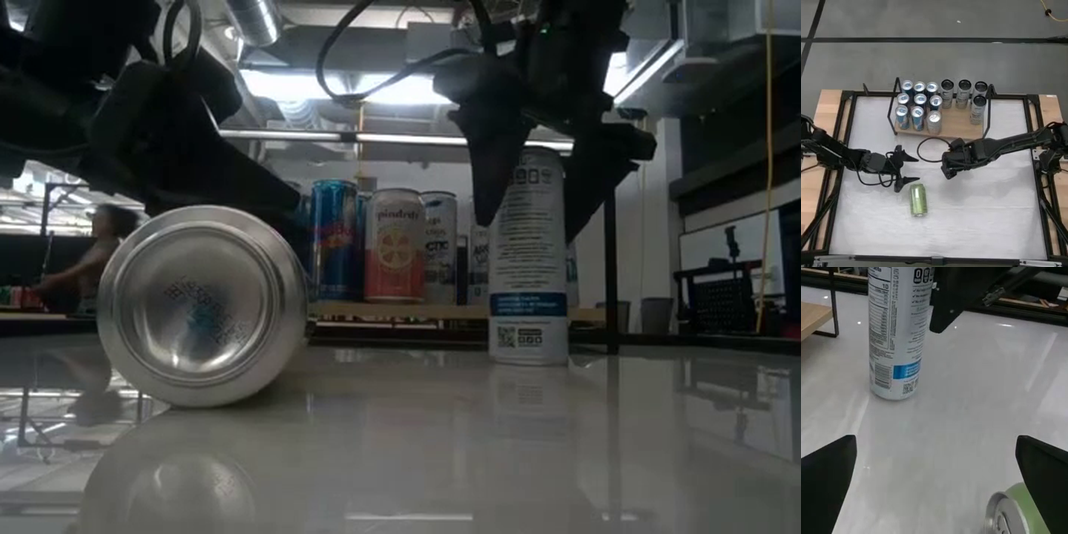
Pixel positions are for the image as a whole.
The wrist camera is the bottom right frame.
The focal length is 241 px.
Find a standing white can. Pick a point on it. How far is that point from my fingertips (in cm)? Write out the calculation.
Where the fingertips would meet: at (935, 445), depth ≈ 11.0 cm
Standing white can: at (893, 330), depth ≈ 20.9 cm
Ahead = object depth − fingertip depth = 20.9 − 11.0 = 9.9 cm
Right of the fingertips ≈ -2.7 cm
Down from the fingertips ≈ -8.3 cm
Distance = √(ahead² + right² + down²) = √(9.9² + (-2.7)² + (-8.3)²) = 13.2 cm
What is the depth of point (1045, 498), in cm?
8.6
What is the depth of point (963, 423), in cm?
25.8
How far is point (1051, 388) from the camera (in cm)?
33.5
